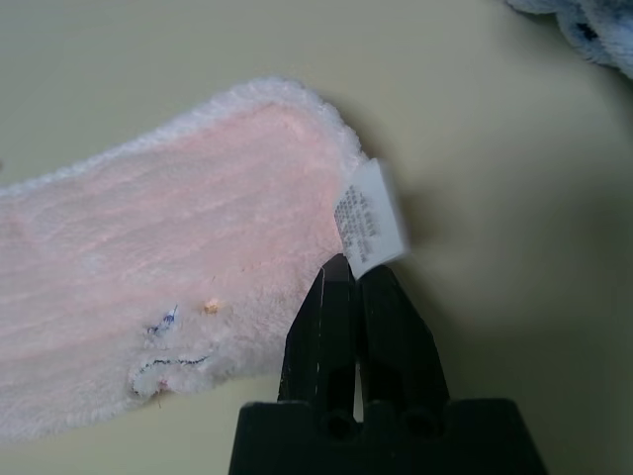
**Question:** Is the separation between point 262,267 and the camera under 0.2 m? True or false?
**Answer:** True.

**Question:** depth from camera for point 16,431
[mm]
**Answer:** Close to 148 mm.

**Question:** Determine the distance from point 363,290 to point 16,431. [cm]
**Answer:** Approximately 14.6 cm.

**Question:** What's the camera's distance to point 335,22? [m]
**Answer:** The depth is 0.159 m.

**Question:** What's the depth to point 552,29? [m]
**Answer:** The camera is 0.134 m from point 552,29.

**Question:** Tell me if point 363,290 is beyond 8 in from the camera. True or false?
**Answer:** False.

